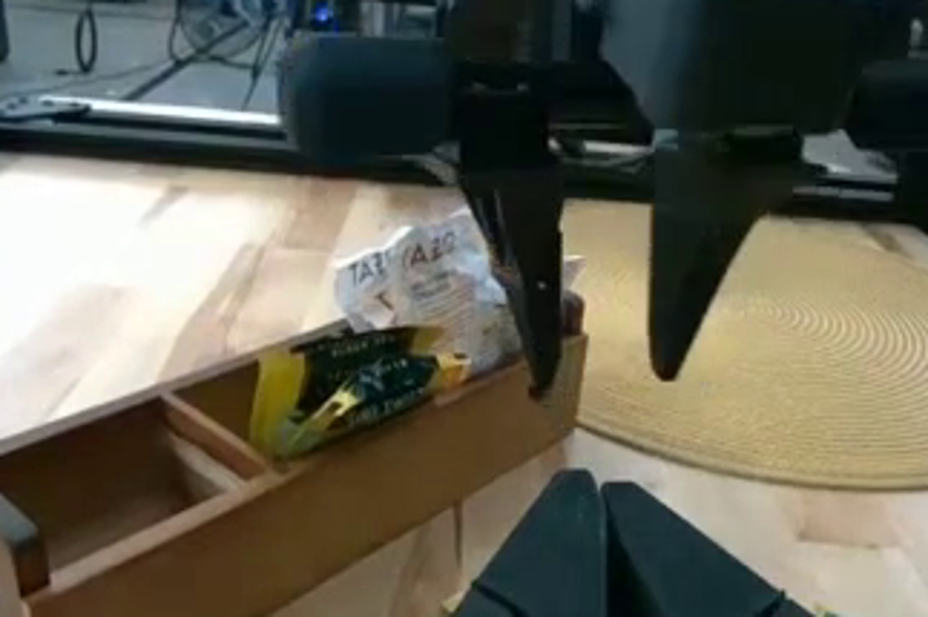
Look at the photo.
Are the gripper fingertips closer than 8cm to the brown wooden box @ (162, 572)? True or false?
False.
